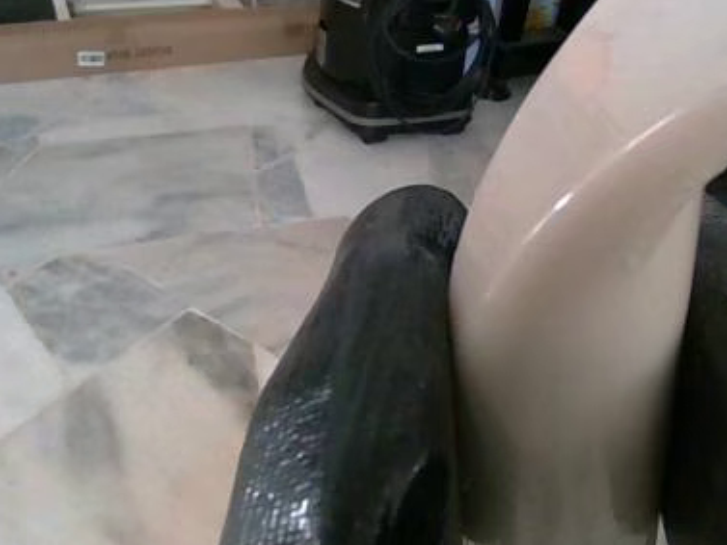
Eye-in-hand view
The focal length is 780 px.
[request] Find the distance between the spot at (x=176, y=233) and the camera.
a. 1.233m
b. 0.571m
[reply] a
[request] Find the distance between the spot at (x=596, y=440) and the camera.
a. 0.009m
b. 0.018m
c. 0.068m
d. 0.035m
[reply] c
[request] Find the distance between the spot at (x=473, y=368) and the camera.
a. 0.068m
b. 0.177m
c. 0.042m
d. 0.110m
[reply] a
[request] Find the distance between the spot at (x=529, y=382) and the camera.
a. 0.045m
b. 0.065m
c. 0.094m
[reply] b
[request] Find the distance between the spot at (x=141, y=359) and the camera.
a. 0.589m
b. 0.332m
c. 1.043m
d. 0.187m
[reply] c
